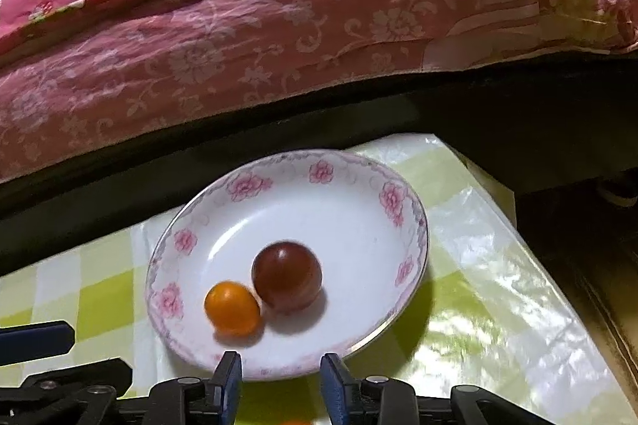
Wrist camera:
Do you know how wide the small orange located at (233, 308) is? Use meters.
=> 0.03 m
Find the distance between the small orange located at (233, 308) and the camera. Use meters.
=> 0.24 m
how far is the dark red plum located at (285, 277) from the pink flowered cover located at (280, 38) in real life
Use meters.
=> 0.19 m
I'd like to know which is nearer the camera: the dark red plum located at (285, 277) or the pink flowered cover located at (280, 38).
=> the dark red plum
